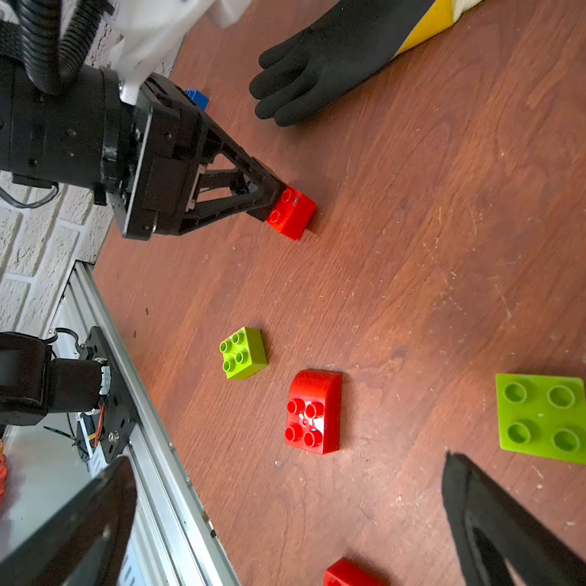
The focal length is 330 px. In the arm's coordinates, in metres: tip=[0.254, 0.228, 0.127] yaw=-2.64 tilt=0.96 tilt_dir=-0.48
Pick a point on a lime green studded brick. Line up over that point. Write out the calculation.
Lime green studded brick: pixel (540, 404)
Going straight down, the gripper lands at: (426, 436)
Error right in the picture ≈ 0.057 m
Error up in the picture ≈ 0.018 m
Picture right, in the arm's axes = (cos(yaw), sin(yaw)) = (cos(-2.64), sin(-2.64)) = (-0.877, -0.481)
Picture up, in the arm's axes = (-sin(yaw), cos(yaw)) = (0.481, -0.877)
Move = error right * picture right + error up * picture up = 0.057 * (-0.877, -0.481) + 0.018 * (0.481, -0.877) = (-0.041, -0.043) m
New position = tip + move = (0.254, 0.228) + (-0.041, -0.043) = (0.213, 0.185) m
Length of the move = sqrt((-0.041)^2 + (-0.043)^2) = 0.059 m
Lined up before the move (within 0.02 m)? 0.059 >= 0.02, so no
